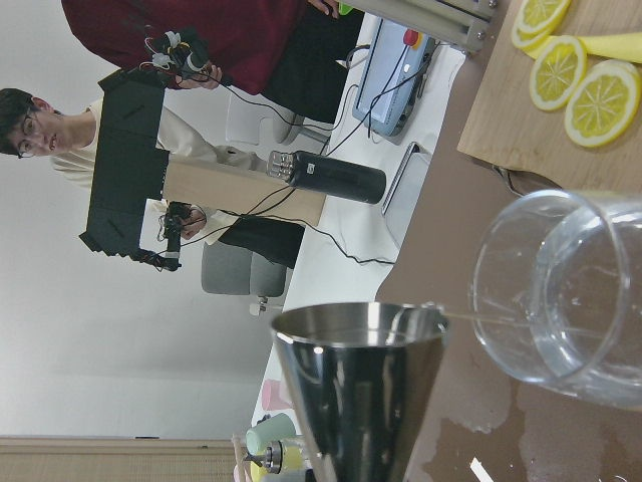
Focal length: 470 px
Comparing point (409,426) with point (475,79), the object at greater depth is point (475,79).
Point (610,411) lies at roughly 0.318 m from the camera.
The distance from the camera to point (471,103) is 0.515 m.
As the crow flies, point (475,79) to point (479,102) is 0.048 m.
